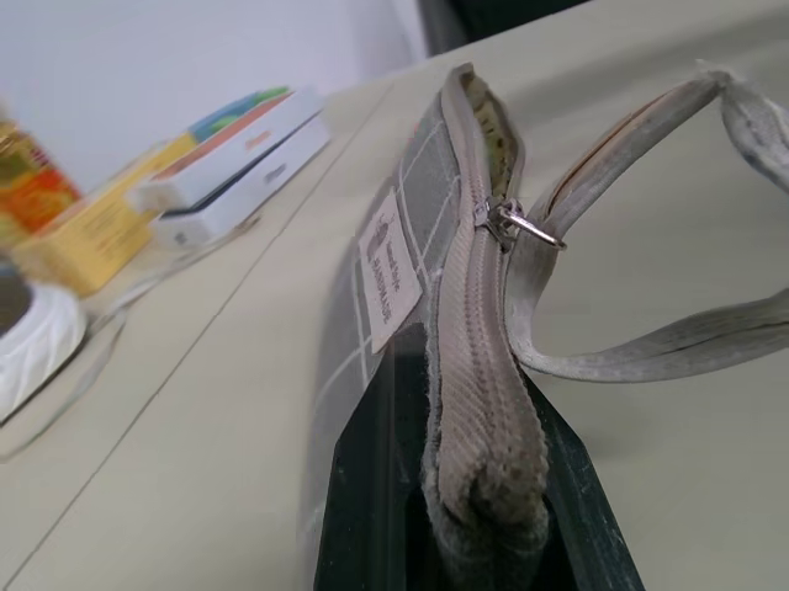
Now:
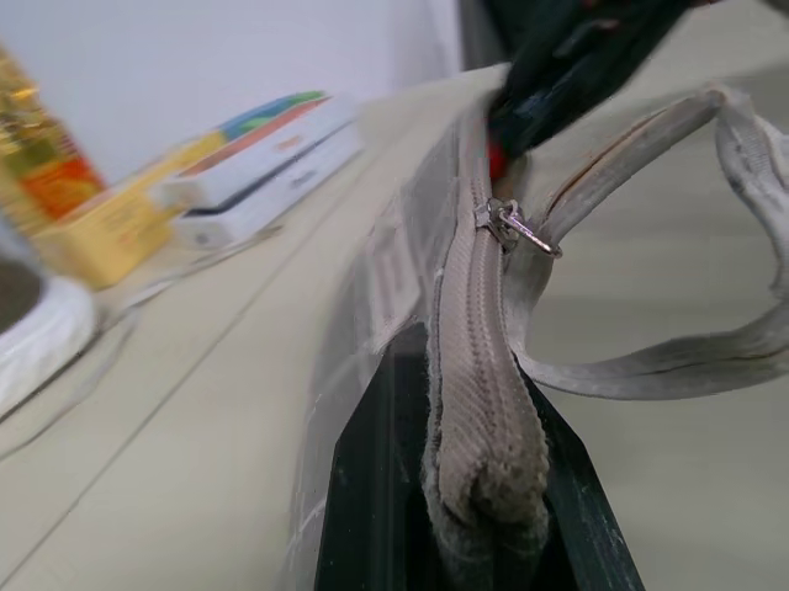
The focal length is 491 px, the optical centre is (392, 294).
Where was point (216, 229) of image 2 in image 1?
[194, 228]
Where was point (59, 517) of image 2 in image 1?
[71, 501]
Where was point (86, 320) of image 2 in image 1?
[76, 324]
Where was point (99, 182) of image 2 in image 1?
[74, 192]
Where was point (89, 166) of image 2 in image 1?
[62, 177]
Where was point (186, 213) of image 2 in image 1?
[163, 215]
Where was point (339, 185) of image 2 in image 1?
[311, 176]
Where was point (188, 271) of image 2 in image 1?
[170, 270]
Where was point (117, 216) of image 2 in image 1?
[96, 222]
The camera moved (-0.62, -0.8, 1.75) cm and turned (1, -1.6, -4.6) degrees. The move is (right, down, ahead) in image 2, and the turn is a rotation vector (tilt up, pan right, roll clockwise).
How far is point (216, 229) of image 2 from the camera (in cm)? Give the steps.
Match in image 1: (194, 228)
Lens distortion: small
Corrected for the turn = (194, 228) rotated by (-1, 1.6, 4.6) degrees = (216, 222)
Parallax in y = 222 - 229 = -7 px, too small to triangulate
Depth by eye: about 38.5 cm
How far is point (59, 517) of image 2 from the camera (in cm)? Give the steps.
Match in image 1: (71, 501)
Lens distortion: small
Corrected for the turn = (71, 501) rotated by (-1, 1.6, 4.6) degrees = (72, 482)
Parallax in y = 482 - 517 = -35 px
Pixels from centre = 482 - 294 = 188 px
Depth = (focal length * move down - pixels from centre * move ahead) / parallax = (491 * (-0.8) - 188 * 1.75) / (-35) = (-392.8 - 329) / (-35) = -721.8 / (-35) = 20.6 cm
